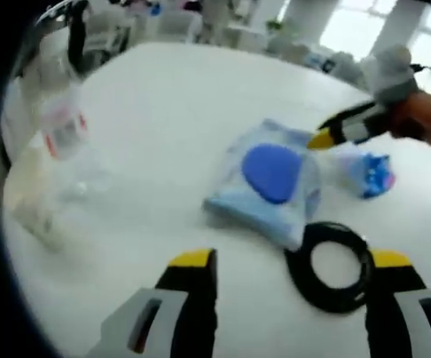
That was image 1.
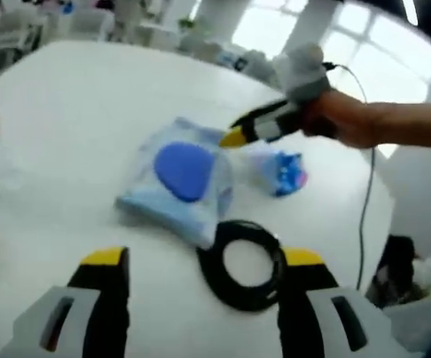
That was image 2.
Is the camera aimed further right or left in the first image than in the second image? Left.
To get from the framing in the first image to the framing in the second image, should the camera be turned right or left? Right.
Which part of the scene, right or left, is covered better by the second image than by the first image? Right.
